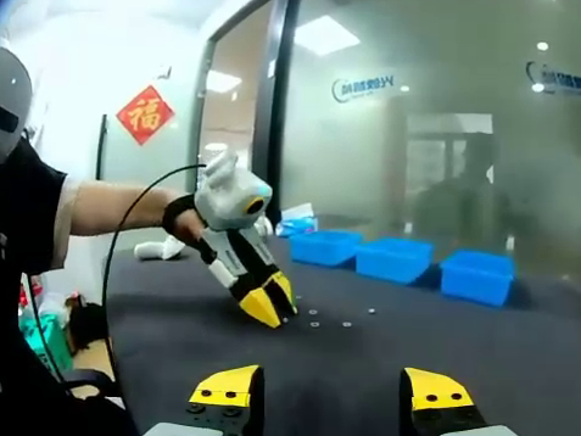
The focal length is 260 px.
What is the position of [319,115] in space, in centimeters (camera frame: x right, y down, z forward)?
(9.6, -38.4, 90.1)

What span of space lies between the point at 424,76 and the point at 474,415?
0.802m

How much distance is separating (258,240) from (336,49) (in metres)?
0.866

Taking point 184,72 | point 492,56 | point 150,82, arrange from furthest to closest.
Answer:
point 184,72 → point 150,82 → point 492,56

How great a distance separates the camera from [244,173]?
28.0 cm

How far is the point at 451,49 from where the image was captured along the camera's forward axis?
521 millimetres

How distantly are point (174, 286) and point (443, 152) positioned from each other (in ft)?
2.257

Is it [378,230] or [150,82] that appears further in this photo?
[150,82]

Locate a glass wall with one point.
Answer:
(480, 109)

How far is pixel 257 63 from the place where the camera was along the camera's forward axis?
4.224 feet

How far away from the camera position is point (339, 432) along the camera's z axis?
4.62 inches

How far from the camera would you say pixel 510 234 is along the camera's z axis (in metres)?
0.453

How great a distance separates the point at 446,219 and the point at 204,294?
0.594m

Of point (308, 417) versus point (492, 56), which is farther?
point (492, 56)

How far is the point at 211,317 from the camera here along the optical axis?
289mm

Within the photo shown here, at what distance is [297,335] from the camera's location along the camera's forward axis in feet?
0.819

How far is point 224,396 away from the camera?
73mm

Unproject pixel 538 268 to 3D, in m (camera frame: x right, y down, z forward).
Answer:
(0.585, 0.102, 0.391)
